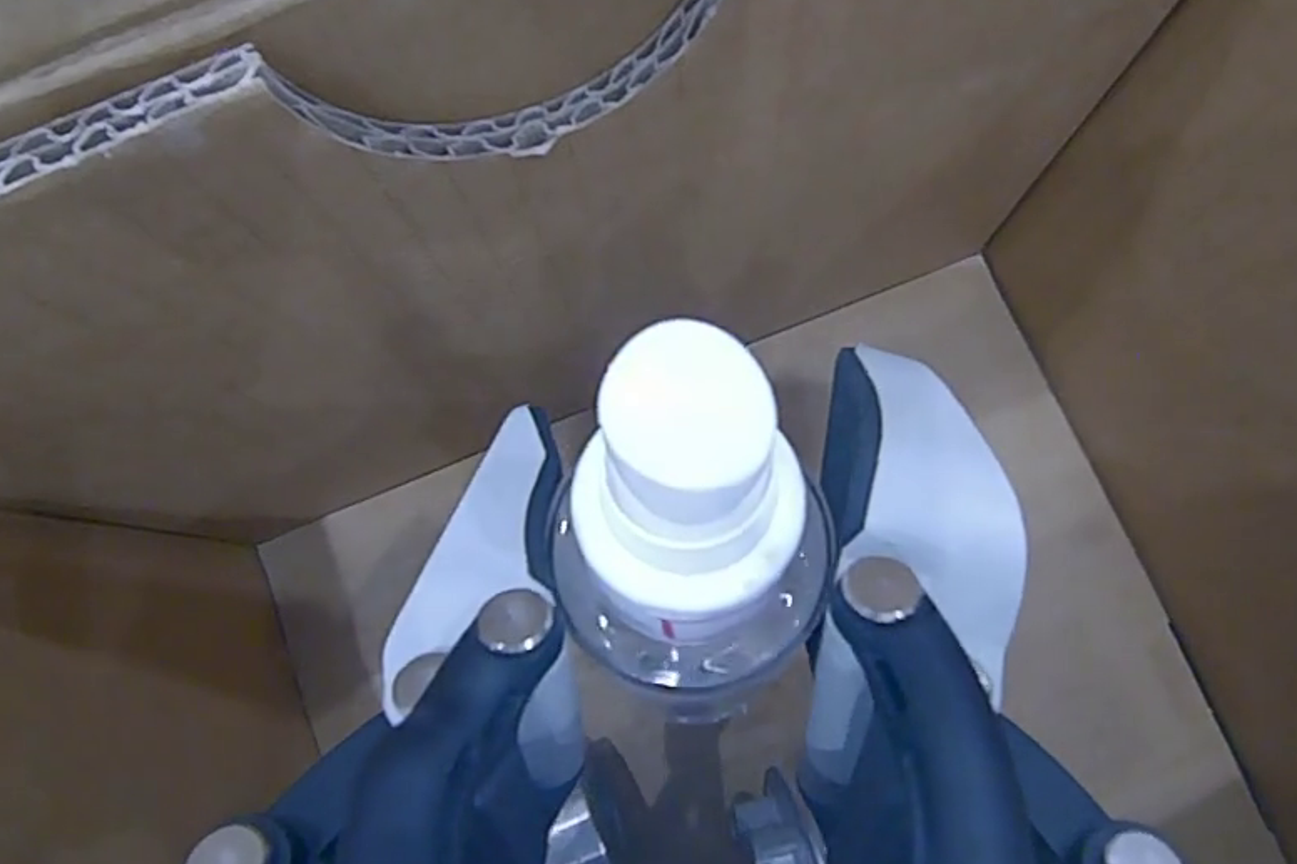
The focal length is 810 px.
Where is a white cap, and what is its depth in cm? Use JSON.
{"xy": [689, 487], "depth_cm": 7.7}
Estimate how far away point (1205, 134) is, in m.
0.151
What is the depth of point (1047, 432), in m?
0.224
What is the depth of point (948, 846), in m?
0.065
